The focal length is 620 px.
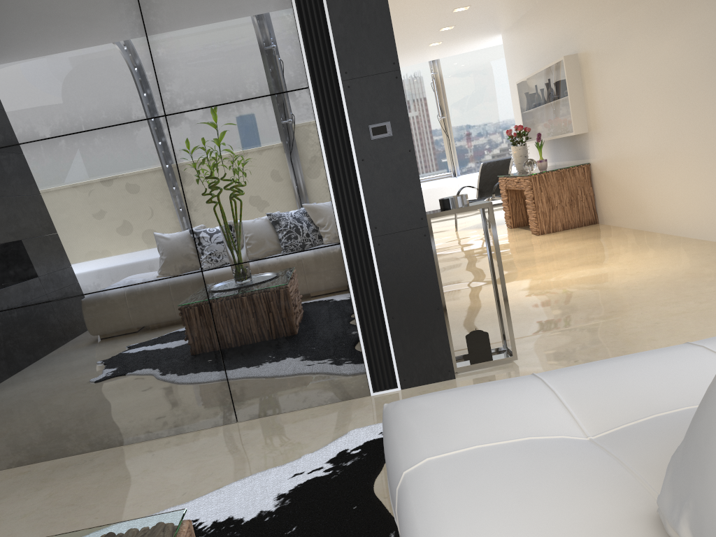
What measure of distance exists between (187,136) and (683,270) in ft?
11.9

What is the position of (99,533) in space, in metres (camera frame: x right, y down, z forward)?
(-0.61, 0.63, 1.46)

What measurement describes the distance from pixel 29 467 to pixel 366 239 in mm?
2091

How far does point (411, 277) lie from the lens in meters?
3.16

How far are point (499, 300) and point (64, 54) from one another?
2.46m

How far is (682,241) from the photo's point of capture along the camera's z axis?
18.3ft

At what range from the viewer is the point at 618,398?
59.4 inches

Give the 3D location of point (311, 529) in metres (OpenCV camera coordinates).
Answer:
(-0.16, 0.87, 2.07)

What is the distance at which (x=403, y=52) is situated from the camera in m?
9.84

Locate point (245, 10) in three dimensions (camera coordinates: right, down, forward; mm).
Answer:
(-534, -1226, 2949)

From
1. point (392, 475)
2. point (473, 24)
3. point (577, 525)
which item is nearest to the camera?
point (577, 525)

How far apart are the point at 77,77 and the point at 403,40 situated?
6.71m

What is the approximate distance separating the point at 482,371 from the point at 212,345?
4.63ft

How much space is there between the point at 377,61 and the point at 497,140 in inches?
404

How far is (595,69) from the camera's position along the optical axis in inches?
271

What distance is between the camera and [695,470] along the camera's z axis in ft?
2.61

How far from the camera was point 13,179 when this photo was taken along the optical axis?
9.89 feet

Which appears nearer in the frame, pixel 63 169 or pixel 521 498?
pixel 521 498

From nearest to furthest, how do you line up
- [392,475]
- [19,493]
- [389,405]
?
[392,475]
[389,405]
[19,493]

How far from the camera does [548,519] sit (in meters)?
1.07

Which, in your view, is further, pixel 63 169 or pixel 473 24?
pixel 473 24

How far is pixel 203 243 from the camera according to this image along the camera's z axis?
3.09m
